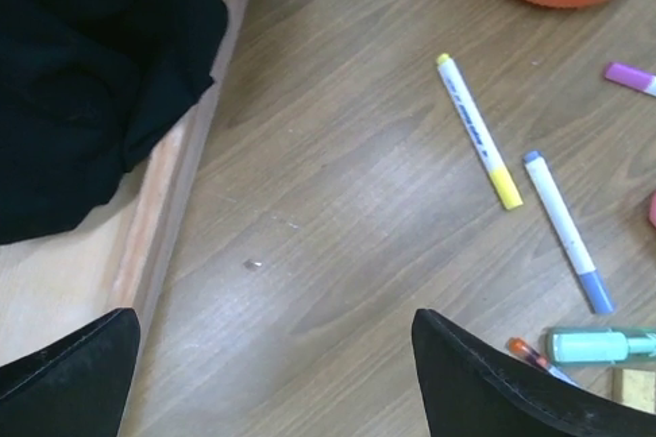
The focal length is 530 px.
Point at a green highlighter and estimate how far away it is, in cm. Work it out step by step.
Position in the image: (572, 345)
Edges: (612, 328), (612, 364)
Apparent size = 364 - 328 = 36 px
Physical size ~ 2.4 cm
Depth = focal length * physical size / apparent size = 530 * 2.4 / 36 = 35.3 cm
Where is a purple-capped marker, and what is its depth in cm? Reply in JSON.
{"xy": [621, 73], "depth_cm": 37.8}
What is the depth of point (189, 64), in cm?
30.1
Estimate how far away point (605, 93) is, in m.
0.384
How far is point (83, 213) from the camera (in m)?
0.350
